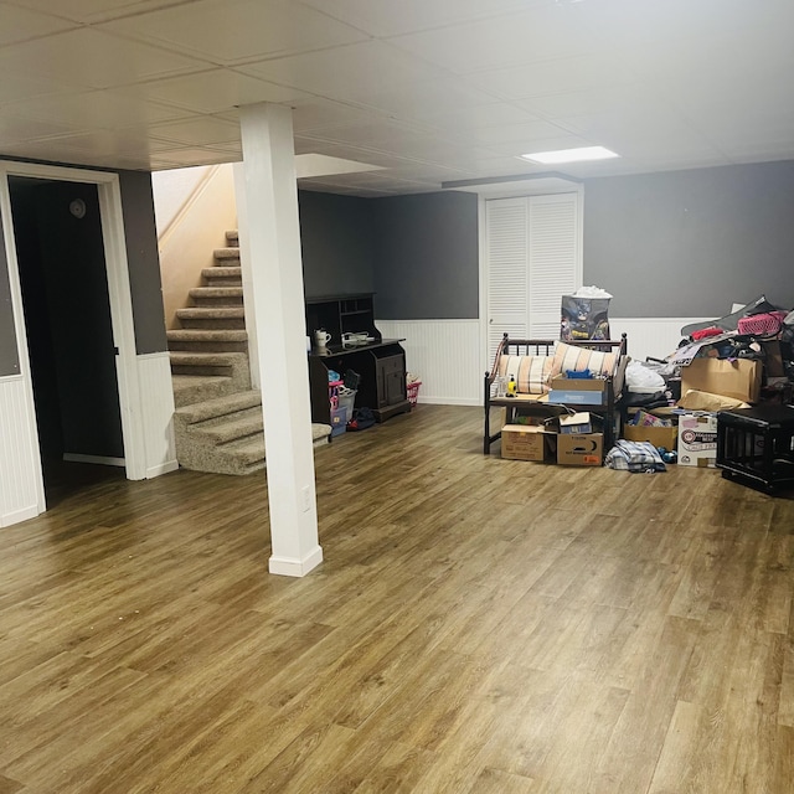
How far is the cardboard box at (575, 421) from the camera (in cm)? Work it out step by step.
Edge pixels: (559, 422), (591, 422)
True span ≈ 24.9 cm
Span in the image = 591 − 559 = 32 px
Focal length ≈ 740 px
Distance from the camera = focal length × true span ÷ span in the image = 740 × 24.9 ÷ 32 = 575.8 cm
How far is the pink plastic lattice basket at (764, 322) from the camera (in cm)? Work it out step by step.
Edge pixels: (737, 329), (783, 321)
True span ≈ 39.8 cm
Span in the image = √((783 − 737)² + (329 − 321)²) = 47 px
Distance from the camera = focal length × true span ÷ span in the image = 740 × 39.8 ÷ 47 = 626.6 cm
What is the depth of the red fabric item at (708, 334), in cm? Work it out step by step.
Edge pixels: (689, 337), (722, 329)
True span ≈ 29.5 cm
Span in the image = √((722 − 689)² + (337 − 329)²) = 34 px
Distance from the camera = focal length × true span ÷ span in the image = 740 × 29.5 ÷ 34 = 642.1 cm
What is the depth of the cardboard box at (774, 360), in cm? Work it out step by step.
Edge pixels: (770, 338), (775, 378)
True span ≈ 31.4 cm
Span in the image = √((775 − 770)² + (378 − 338)²) = 40 px
Distance from the camera = focal length × true span ÷ span in the image = 740 × 31.4 ÷ 40 = 580.9 cm
